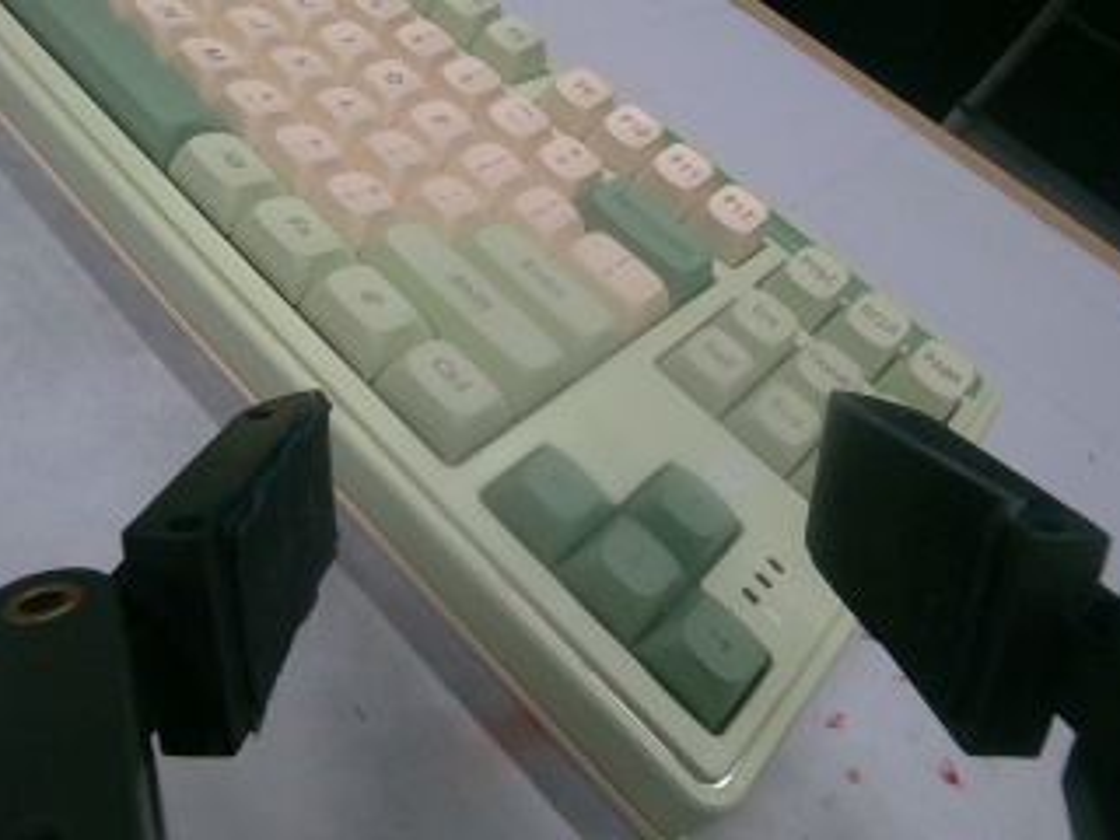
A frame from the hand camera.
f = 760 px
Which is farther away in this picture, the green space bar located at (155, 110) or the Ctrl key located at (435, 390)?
The green space bar.

